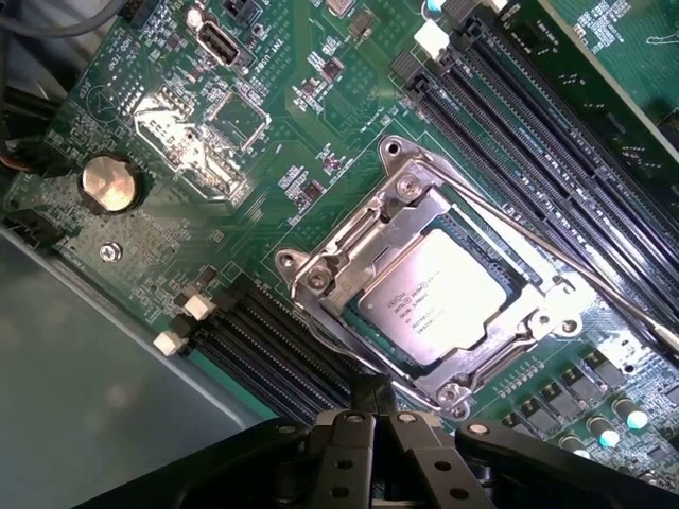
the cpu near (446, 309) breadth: 4.3 cm.
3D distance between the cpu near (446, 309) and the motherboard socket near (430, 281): 1.2 cm.
